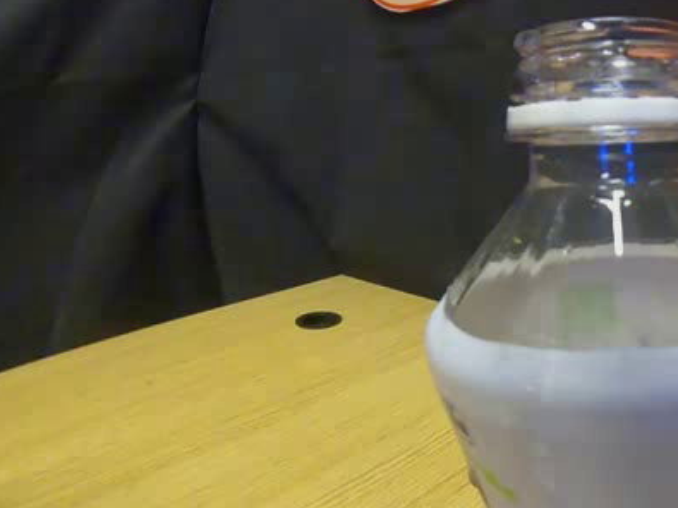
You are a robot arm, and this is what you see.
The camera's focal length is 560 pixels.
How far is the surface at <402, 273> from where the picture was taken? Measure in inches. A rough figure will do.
26 inches
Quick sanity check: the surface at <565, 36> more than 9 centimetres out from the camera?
nope
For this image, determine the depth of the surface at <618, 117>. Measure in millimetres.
68 millimetres
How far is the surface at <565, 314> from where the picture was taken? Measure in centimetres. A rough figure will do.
6 centimetres
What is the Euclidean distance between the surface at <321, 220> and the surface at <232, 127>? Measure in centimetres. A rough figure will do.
22 centimetres
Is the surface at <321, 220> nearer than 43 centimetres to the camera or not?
nope
